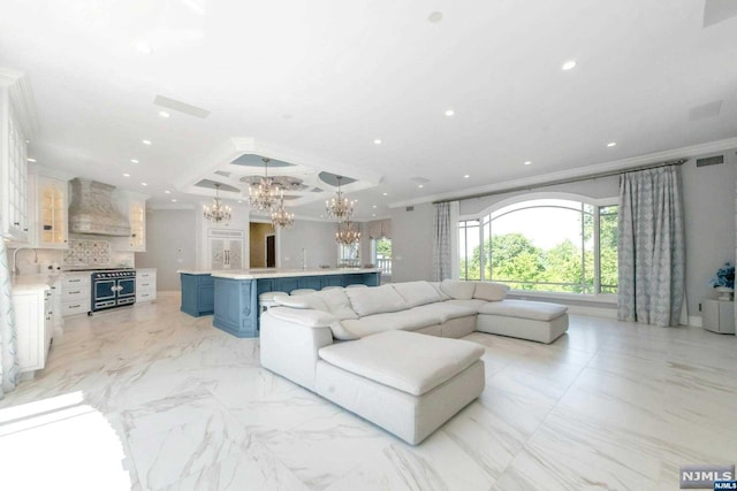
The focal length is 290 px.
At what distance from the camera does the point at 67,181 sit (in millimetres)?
6141

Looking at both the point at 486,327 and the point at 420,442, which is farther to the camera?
the point at 486,327

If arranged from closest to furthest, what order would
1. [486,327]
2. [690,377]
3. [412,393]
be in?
[412,393] → [690,377] → [486,327]

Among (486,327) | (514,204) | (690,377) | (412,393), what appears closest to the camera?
(412,393)

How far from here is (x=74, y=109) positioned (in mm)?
3459

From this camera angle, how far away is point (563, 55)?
8.38 ft

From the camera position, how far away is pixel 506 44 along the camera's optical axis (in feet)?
7.88

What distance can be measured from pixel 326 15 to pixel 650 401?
13.2ft

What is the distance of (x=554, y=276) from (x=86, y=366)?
823cm

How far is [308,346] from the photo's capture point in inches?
103

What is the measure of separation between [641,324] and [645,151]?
3046mm

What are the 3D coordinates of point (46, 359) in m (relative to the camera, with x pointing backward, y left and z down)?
(-3.46, 3.85, 1.36)

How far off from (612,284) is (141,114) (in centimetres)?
837

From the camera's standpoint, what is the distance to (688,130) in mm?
4211

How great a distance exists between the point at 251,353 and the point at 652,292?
22.0 feet

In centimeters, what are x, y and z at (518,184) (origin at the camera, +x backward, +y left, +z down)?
(-682, -355, -144)

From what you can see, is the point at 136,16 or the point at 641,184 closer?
the point at 136,16

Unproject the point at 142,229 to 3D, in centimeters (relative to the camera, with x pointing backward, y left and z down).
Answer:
(-788, 616, -44)

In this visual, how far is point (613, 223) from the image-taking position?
5.83m

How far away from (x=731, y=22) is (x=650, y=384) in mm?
3102

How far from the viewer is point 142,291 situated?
24.5 ft

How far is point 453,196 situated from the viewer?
8.11 meters

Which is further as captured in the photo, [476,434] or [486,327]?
[486,327]
